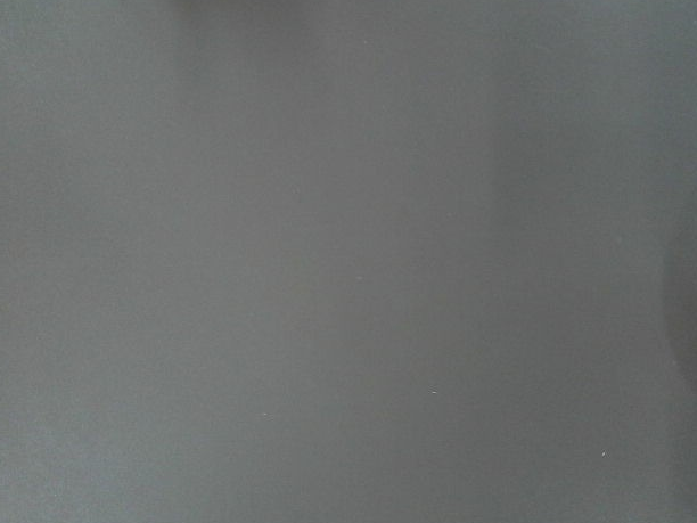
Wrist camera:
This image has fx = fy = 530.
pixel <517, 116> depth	35.1 centimetres
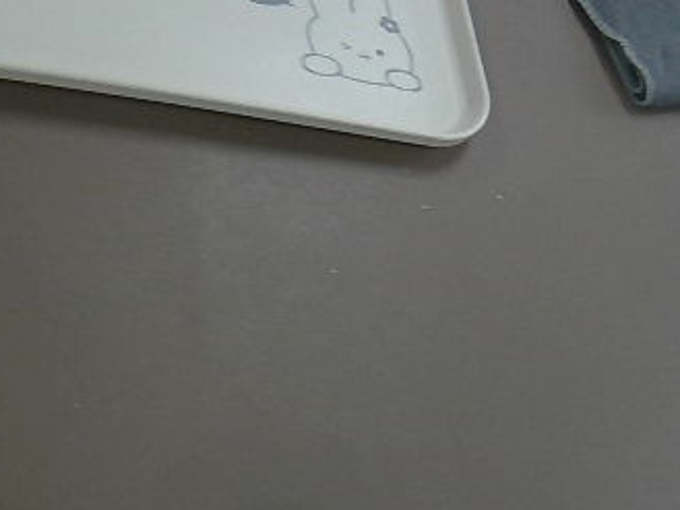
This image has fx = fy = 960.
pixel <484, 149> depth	45.8 centimetres
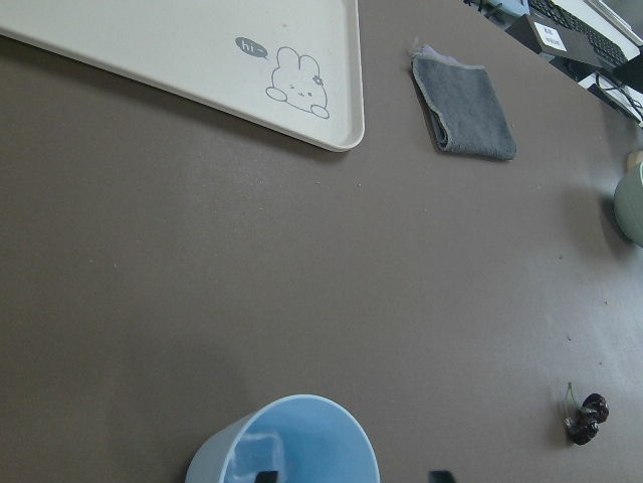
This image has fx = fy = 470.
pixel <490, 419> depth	37.9 centimetres
